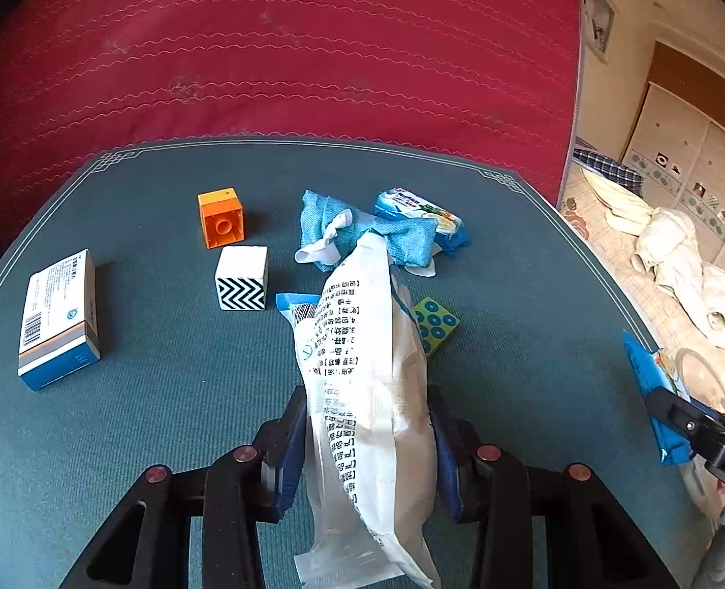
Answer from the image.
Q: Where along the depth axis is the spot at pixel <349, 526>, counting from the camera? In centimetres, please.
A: The spot at pixel <349, 526> sits about 8.1 cm away.
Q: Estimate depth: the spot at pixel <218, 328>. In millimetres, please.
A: Somewhere near 181 mm.
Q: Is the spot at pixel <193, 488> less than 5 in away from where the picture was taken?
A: Yep.
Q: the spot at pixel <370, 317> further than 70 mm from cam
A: Yep.
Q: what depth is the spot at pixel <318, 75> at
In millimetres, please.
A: Roughly 467 mm.
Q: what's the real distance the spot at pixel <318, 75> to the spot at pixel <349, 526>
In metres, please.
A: Estimated: 0.615 m.
